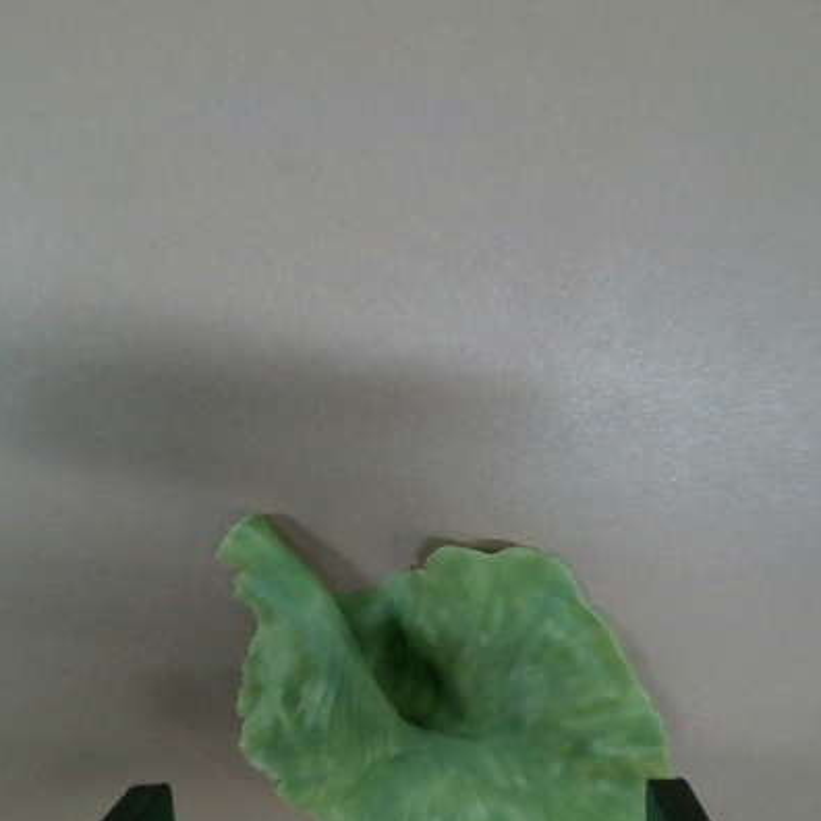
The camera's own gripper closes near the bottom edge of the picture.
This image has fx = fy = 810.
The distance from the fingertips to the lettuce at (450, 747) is 6 cm.
